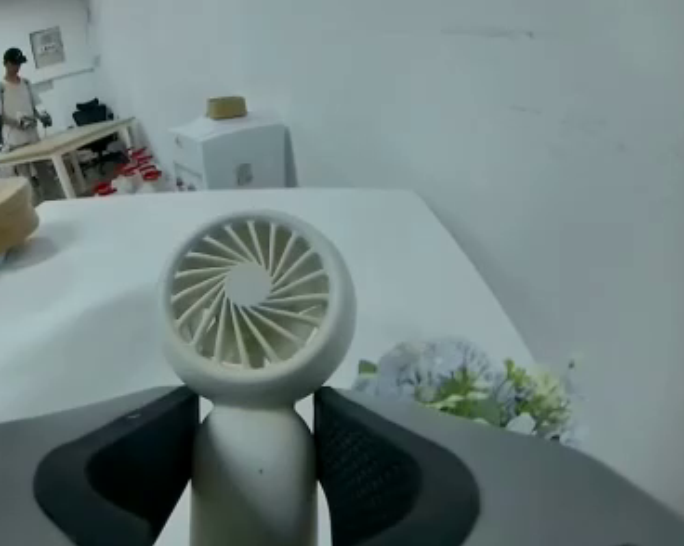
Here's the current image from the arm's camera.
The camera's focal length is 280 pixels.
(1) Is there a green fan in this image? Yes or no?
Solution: No
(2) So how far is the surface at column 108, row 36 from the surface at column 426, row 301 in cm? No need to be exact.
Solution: 346 cm
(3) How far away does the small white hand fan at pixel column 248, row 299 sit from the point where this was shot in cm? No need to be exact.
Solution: 9 cm
